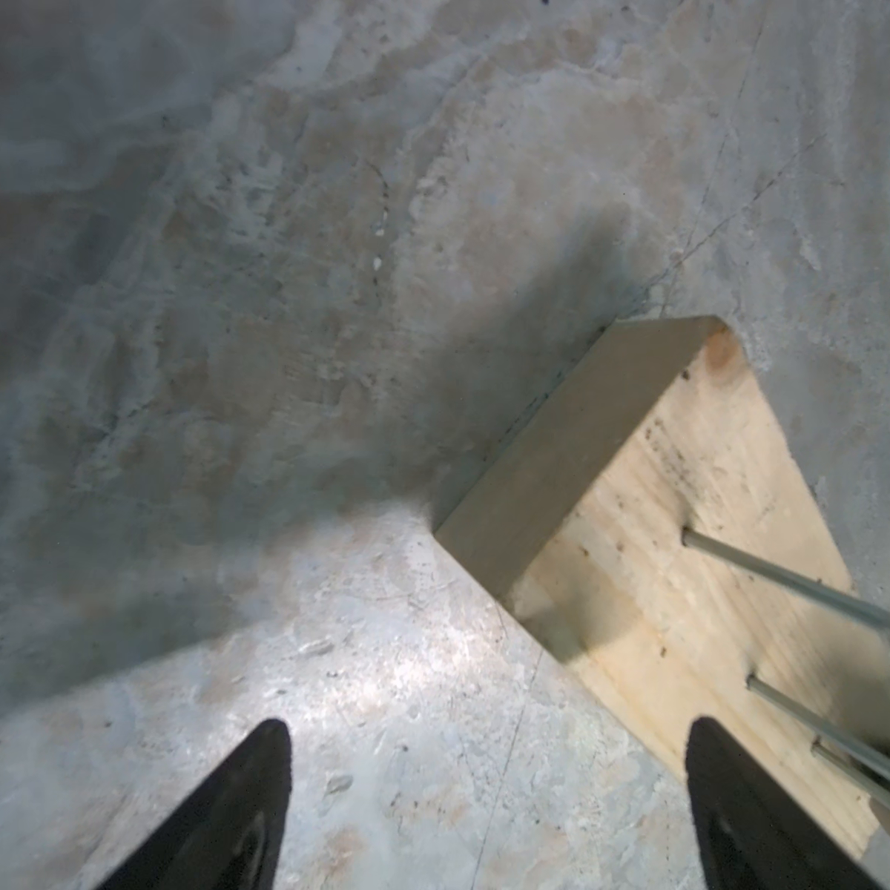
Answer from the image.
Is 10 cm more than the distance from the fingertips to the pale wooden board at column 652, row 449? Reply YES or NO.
YES
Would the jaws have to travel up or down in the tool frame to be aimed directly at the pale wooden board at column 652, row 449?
up
